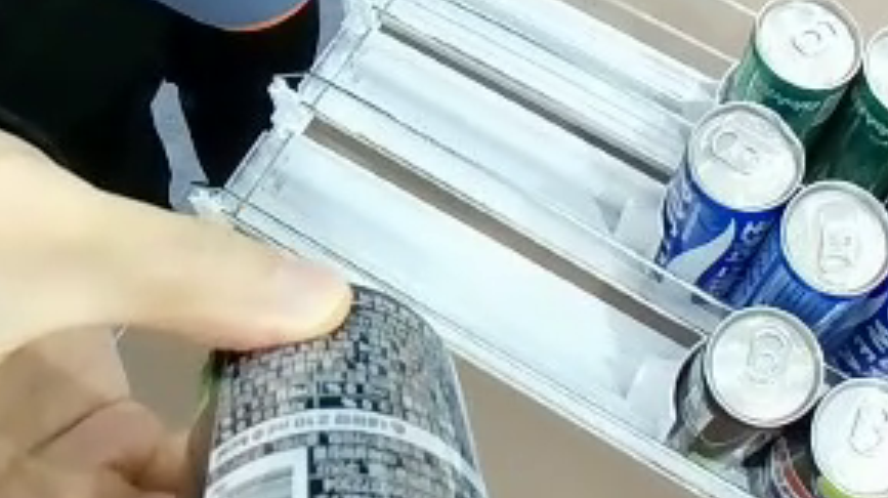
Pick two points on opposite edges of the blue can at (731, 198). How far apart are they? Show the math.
Physical size ≈ 4.8 cm
Edge pixels: (676, 170), (775, 220)
Size in the image = sqrt((775 - 676)^2 + (220 - 170)^2) = 111 px
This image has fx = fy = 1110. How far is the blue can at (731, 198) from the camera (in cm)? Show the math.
Distance = focal length * physical size / size in the image = 1110 * 4.8 / 111 = 48.0 cm
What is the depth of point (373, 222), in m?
0.608
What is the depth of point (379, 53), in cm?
64.1
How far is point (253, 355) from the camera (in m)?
0.186
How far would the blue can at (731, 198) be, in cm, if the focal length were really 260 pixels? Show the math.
Distance = focal length * physical size / size in the image = 260 * 4.8 / 111 = 11.2 cm
